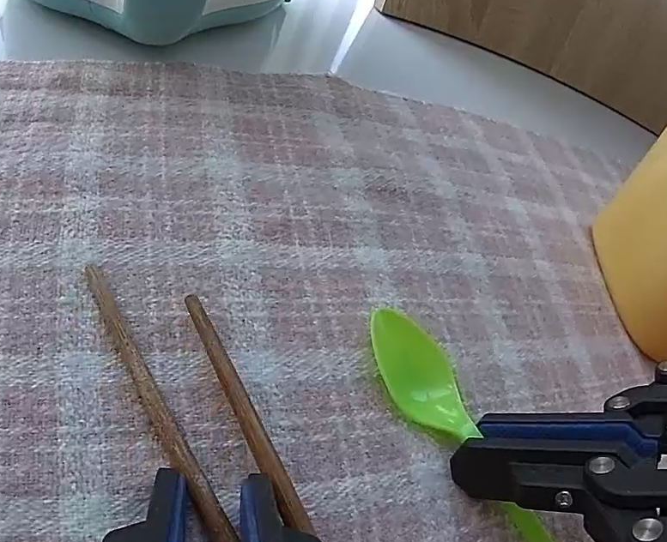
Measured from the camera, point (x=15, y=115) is 0.166 m away.
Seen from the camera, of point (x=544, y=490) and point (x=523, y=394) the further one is point (x=523, y=394).
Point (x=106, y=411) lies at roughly 0.119 m from the camera.
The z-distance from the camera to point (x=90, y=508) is 0.104 m.
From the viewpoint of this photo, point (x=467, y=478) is 0.144 m away.
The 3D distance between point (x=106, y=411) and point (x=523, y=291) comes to 0.170 m.
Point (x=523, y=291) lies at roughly 0.215 m from the camera.
